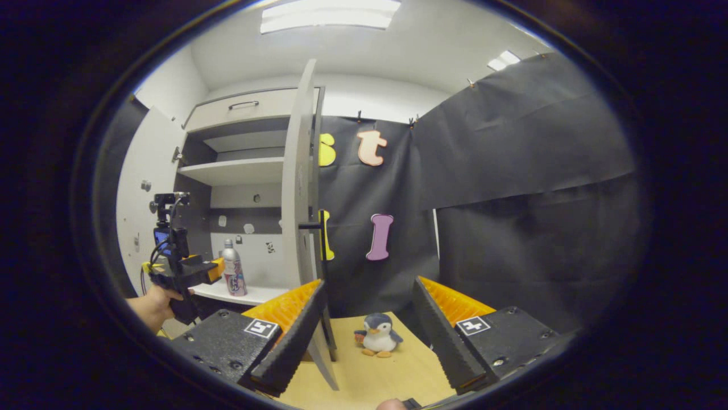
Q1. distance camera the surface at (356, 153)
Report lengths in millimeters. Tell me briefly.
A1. The surface at (356, 153) sits 1040 mm from the camera.

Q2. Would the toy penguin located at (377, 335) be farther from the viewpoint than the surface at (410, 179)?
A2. No

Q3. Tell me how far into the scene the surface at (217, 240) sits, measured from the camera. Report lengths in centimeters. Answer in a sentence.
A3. Measured from the camera, the surface at (217, 240) is 60.1 cm away.

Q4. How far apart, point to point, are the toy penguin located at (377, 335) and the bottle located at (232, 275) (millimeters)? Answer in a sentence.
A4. In the real scene, the toy penguin located at (377, 335) and the bottle located at (232, 275) are separated by 550 mm, point to point.

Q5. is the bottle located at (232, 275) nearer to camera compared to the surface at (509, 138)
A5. Yes

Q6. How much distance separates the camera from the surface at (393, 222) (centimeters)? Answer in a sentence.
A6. The estimated depth of the surface at (393, 222) from the camera is 103.3 cm.

